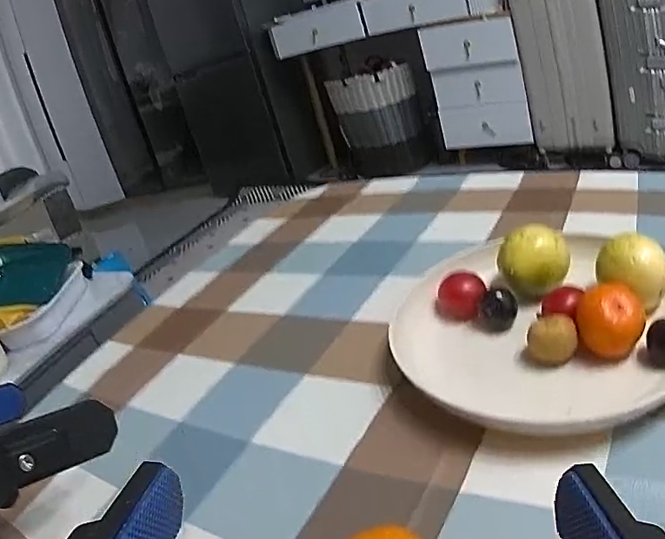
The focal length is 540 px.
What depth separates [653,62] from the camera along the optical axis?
1437 mm

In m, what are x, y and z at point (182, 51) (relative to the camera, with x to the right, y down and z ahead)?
(-0.724, -1.055, 2.342)

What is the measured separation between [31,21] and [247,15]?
1.801m

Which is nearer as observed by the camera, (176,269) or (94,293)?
(94,293)

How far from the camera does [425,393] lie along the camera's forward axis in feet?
0.900

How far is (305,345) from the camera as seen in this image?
38.8cm

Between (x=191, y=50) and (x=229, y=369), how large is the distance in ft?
7.553

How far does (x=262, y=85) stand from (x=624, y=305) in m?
2.189

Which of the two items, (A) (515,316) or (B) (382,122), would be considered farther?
(B) (382,122)

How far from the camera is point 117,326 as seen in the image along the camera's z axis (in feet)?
2.868

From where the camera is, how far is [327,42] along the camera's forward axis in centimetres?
202.8

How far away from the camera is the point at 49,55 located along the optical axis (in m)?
2.881

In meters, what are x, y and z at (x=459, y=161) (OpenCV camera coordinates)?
(0.522, -0.461, 2.160)

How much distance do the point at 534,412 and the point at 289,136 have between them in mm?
2225

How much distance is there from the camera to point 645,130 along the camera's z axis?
5.144ft

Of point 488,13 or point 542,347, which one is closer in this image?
point 542,347

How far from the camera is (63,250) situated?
886 millimetres

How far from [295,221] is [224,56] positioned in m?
1.897

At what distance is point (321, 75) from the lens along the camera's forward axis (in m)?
2.277

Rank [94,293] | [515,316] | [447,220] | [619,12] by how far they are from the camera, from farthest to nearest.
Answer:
[619,12]
[94,293]
[447,220]
[515,316]

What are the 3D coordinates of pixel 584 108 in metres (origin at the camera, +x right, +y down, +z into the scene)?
(0.866, -0.589, 1.667)

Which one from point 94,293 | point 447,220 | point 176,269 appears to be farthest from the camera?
point 176,269

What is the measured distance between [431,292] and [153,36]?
2693mm
